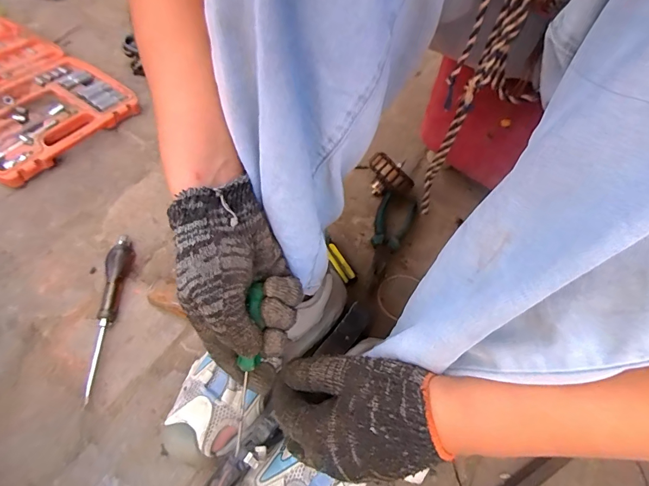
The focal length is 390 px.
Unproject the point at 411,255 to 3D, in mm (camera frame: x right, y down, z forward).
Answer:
(128, 19, 575)

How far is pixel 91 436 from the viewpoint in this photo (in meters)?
0.410

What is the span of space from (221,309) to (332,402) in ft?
0.320

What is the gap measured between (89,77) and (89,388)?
54.6 cm

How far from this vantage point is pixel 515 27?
0.670ft

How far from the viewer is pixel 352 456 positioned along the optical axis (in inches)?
9.64

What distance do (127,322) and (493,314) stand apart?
0.439m

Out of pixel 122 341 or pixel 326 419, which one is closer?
pixel 326 419

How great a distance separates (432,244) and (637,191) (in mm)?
451

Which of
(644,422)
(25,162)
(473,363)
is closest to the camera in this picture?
(644,422)

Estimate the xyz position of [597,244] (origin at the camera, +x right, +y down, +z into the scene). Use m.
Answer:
(0.106, 0.001, 0.151)

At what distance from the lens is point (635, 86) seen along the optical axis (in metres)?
0.135

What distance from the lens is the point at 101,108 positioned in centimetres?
65.7

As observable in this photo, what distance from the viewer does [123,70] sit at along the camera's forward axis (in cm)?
75.5

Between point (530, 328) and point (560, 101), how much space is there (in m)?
0.116

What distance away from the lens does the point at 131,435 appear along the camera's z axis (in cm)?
41.4

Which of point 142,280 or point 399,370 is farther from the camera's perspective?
point 142,280

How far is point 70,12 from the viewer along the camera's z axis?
2.698ft

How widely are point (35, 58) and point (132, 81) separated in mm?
162

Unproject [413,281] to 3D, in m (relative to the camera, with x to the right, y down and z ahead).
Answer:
(0.124, 0.054, 0.547)

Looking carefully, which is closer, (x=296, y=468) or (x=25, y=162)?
(x=296, y=468)

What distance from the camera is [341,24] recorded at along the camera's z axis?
0.212 metres

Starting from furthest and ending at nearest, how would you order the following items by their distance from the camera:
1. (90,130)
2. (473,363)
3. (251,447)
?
1. (90,130)
2. (251,447)
3. (473,363)
